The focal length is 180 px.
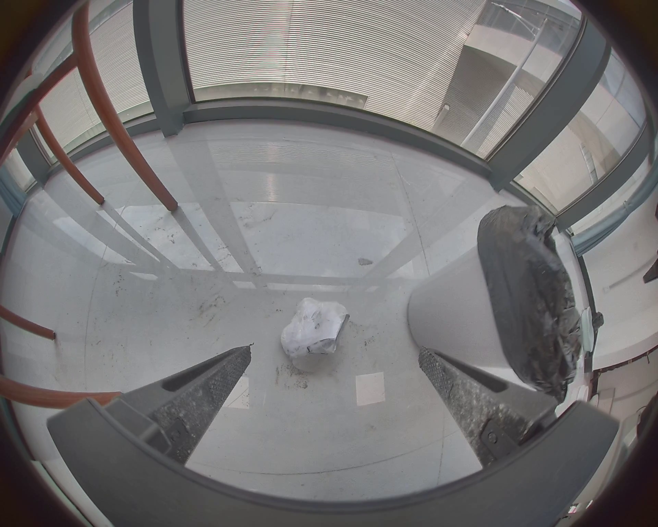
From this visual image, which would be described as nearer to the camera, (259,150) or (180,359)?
(180,359)

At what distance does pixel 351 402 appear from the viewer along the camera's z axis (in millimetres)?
253

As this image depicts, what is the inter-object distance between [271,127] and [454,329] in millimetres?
696

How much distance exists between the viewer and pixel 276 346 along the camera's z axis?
26.8 centimetres

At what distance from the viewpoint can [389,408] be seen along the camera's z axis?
25.7 centimetres

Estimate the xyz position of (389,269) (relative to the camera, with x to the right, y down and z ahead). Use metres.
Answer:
(0.127, 0.013, 0.360)

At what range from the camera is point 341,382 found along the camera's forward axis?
0.264 meters

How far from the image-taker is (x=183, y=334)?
240 millimetres

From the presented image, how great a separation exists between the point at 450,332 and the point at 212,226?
46.1cm

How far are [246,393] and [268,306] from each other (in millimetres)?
149

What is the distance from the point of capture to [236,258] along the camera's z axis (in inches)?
12.14

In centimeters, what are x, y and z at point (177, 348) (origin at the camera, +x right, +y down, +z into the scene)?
(-25.7, 14.4, 22.9)

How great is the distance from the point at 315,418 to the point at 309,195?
43.7cm

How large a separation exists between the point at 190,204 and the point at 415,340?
559mm

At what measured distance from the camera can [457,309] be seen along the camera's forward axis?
8.12 inches

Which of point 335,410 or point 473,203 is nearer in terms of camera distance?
point 335,410

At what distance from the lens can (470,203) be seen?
0.533 m

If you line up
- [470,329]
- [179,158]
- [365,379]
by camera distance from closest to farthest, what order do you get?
[470,329] → [365,379] → [179,158]

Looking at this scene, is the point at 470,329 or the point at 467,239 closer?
the point at 470,329

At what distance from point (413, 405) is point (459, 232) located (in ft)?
1.536

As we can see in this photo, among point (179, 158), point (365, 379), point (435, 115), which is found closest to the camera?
point (365, 379)

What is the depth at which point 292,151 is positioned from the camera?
0.442m

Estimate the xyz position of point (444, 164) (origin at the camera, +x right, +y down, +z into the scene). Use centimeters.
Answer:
(48.1, -41.3, 59.9)
